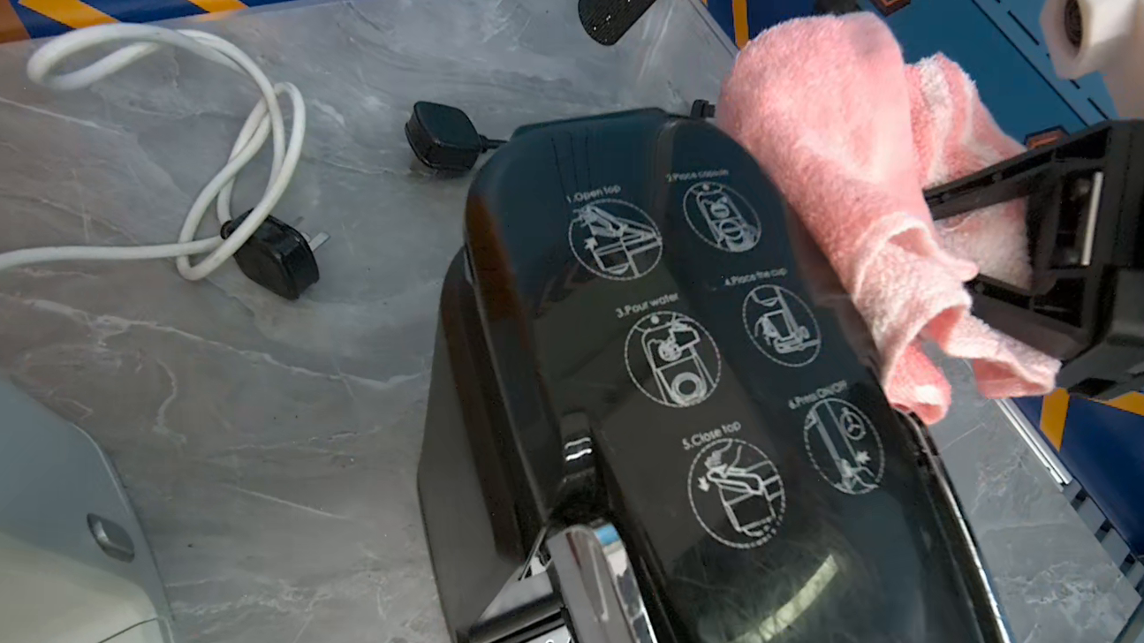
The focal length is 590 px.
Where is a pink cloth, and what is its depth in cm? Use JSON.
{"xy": [858, 128], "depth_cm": 19.5}
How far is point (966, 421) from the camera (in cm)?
48.9
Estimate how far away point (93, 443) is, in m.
0.294
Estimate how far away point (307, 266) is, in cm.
34.5
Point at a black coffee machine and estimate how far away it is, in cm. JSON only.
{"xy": [711, 578], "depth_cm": 11.9}
